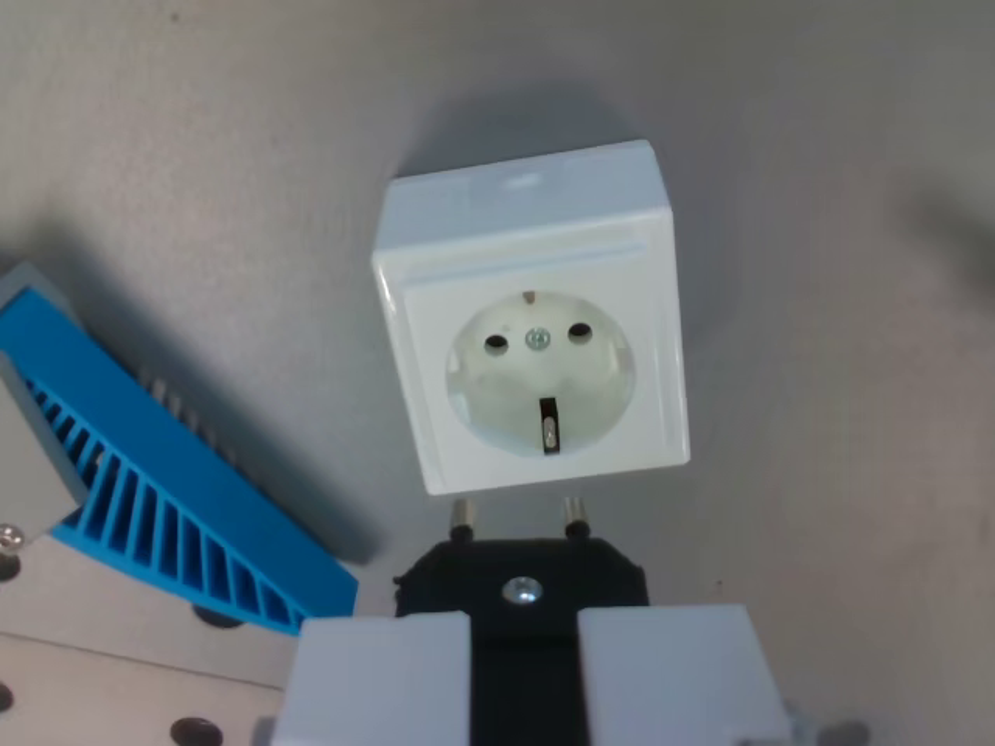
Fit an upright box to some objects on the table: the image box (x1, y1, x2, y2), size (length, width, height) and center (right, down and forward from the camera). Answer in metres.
1. white power socket: [373, 141, 690, 494]; [0.060, 0.059, 0.051]; [0.009, -0.014, 0.218] m

